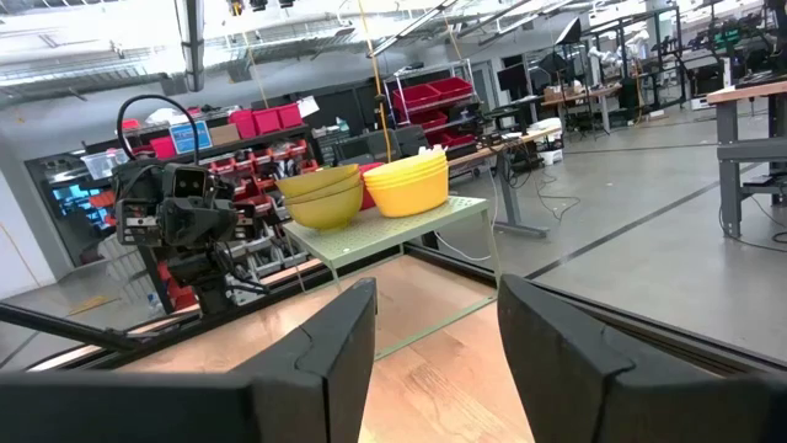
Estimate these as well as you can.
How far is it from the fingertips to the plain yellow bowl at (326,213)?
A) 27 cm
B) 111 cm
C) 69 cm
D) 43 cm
D
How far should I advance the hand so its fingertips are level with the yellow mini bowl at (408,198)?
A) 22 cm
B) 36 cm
B
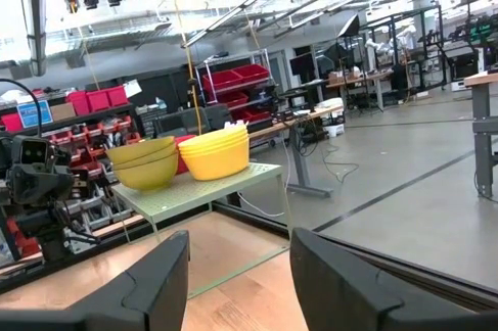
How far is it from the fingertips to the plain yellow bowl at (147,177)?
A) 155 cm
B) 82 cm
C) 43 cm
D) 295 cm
C
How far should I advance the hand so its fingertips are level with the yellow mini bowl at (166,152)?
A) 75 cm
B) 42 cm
B
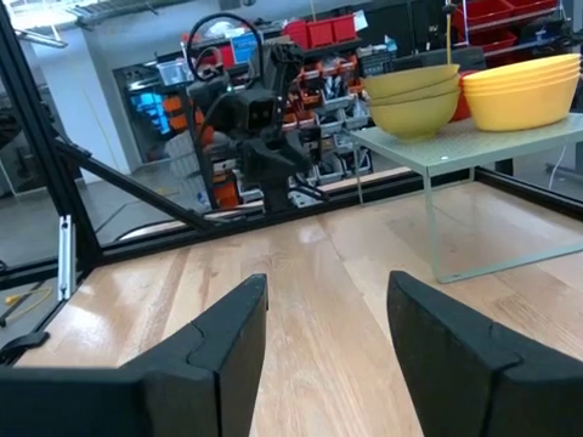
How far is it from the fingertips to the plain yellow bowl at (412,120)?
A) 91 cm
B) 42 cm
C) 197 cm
B
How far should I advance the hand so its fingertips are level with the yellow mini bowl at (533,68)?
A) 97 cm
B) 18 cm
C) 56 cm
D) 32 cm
D
